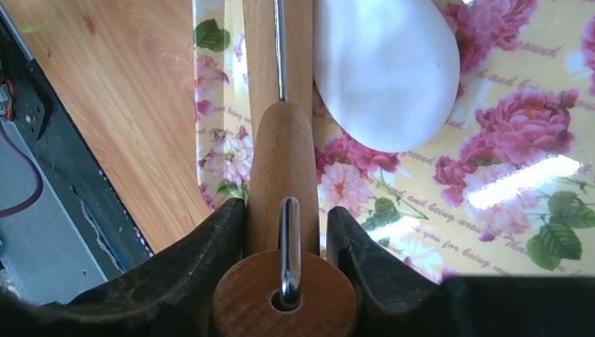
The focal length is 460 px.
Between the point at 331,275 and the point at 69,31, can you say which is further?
the point at 69,31

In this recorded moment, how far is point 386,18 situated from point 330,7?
0.028 metres

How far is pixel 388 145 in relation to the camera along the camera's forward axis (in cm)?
19.9

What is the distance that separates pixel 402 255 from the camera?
23.4cm

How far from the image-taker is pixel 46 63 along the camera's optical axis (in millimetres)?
433

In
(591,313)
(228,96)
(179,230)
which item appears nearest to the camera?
(591,313)

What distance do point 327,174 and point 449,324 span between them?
0.212 metres

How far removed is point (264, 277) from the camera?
8.9cm

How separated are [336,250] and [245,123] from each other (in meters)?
0.174

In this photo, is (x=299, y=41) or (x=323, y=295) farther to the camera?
(x=299, y=41)

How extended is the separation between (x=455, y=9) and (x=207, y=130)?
168 millimetres

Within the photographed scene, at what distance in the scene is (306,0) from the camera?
0.603 ft

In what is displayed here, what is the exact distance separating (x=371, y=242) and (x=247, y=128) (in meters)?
0.179

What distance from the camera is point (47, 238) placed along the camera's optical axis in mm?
596

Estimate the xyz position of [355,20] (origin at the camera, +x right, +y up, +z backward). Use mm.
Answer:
(24, 61, -186)

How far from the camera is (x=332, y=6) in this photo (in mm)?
192

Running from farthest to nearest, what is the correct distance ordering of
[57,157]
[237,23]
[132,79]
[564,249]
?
[57,157], [132,79], [237,23], [564,249]

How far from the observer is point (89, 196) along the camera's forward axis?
46.7 centimetres

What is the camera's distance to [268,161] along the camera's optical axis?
0.147 m

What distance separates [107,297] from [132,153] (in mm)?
328

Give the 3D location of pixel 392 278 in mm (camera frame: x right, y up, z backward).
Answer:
(18, -21, -88)

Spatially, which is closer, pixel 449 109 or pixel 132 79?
pixel 449 109

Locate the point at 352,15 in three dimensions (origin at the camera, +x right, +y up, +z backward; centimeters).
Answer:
(2.3, 6.3, -18.6)
